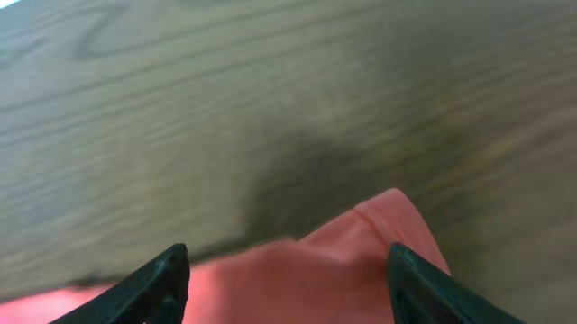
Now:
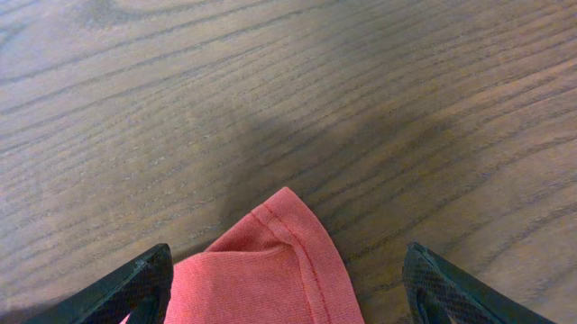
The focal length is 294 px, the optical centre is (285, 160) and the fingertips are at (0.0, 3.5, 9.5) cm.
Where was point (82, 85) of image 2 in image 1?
[169, 63]
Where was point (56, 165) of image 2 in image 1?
[144, 136]
